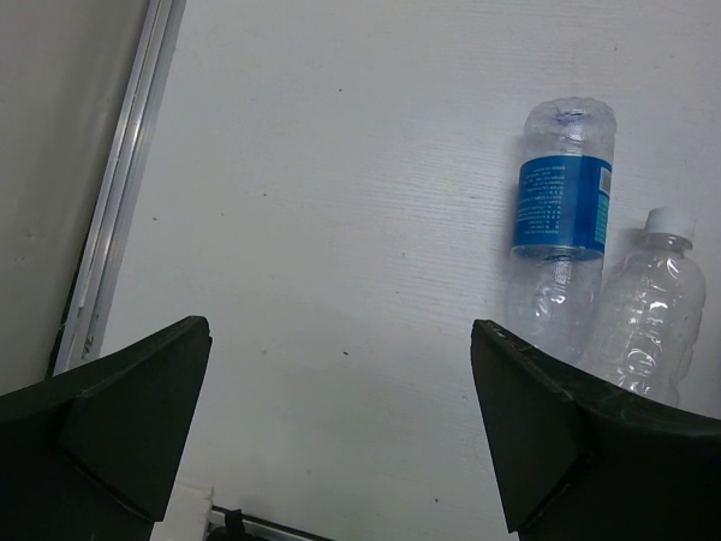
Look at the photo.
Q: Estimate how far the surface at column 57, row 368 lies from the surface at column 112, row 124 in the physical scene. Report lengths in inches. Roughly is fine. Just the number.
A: 10
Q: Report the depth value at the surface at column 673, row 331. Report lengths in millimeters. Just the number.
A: 317
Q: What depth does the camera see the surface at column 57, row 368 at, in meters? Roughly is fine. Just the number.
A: 0.46
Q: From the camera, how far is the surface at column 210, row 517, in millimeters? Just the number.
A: 390
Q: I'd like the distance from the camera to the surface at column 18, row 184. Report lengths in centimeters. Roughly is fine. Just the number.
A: 41
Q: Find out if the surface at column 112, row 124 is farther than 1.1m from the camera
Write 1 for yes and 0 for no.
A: 0
